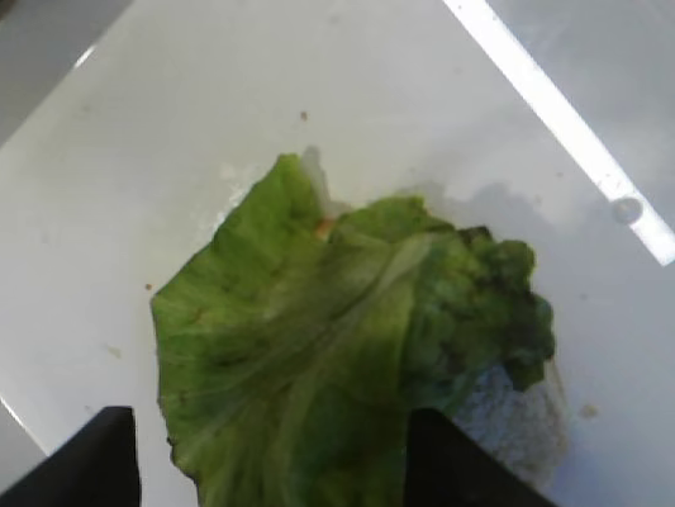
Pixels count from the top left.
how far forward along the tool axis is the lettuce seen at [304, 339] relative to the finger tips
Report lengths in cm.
2.4
